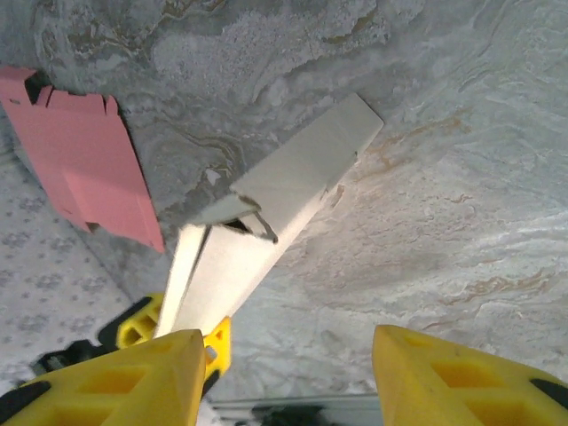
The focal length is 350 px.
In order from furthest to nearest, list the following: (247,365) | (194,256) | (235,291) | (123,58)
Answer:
(247,365) → (123,58) → (235,291) → (194,256)

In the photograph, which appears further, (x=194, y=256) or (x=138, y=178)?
(x=138, y=178)

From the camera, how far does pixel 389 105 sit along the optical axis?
8.55 inches

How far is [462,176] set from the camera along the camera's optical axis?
0.690 ft

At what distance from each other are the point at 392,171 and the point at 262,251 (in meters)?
0.13

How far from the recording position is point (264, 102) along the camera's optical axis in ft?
0.91

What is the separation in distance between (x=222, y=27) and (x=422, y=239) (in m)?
0.22

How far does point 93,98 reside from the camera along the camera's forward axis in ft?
1.41

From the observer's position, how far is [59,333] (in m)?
0.70

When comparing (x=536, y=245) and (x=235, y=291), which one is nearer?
(x=235, y=291)

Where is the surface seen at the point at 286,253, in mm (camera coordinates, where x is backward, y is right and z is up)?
(-351, 1, -40)

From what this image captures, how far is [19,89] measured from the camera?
488mm

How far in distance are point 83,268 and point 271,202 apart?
78.5cm

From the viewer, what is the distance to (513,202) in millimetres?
200

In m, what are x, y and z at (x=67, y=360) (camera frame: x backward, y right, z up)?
(-0.217, -0.138, -0.093)

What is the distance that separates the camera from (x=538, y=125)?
17.6cm

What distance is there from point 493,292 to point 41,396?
25.5cm

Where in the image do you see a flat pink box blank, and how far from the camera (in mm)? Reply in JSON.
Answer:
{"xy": [89, 160], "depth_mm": 491}
